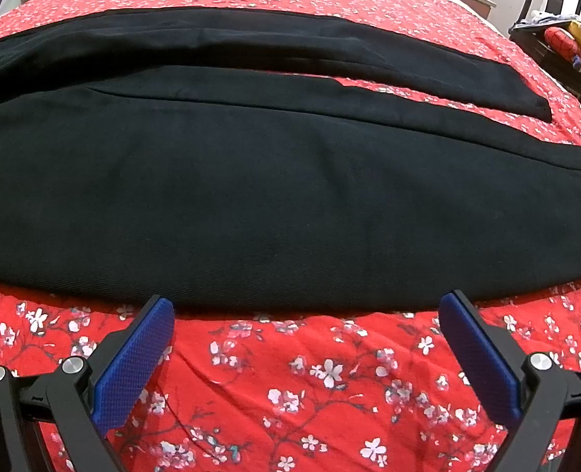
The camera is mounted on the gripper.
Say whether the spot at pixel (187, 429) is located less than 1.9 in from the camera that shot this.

no

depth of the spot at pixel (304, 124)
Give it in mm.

The camera is 198 mm from the spot at pixel (304, 124).

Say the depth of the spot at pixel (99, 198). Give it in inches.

The depth is 5.7 in.

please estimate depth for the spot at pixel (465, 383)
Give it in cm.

Somewhere near 11.9 cm.

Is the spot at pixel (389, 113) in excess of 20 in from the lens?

no

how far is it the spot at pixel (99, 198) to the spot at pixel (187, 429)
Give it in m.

roughly 0.117 m

